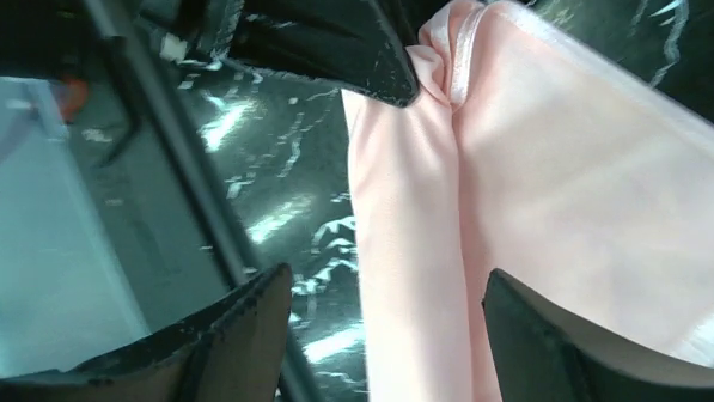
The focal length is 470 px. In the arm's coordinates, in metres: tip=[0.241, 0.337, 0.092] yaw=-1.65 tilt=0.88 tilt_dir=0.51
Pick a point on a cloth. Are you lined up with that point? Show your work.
Cloth: pixel (535, 163)
Going straight down, the gripper lands at: (488, 228)
Offset right in the image: about 0.021 m
Offset up in the image: about 0.032 m
Image right, in the arm's axes = (cos(yaw), sin(yaw)) = (cos(-1.65), sin(-1.65)) = (-0.079, -0.997)
Image up, in the arm's axes = (-sin(yaw), cos(yaw)) = (0.997, -0.079)
Move = offset right * image right + offset up * image up = 0.021 * (-0.079, -0.997) + 0.032 * (0.997, -0.079) = (0.030, -0.023) m
Target = tip + move = (0.241, 0.337) + (0.030, -0.023) = (0.271, 0.314) m
Length of the move = sqrt(0.030^2 + (-0.023)^2) = 0.038 m
Lined up (within 0.02 m)? 0.038 >= 0.02, so no
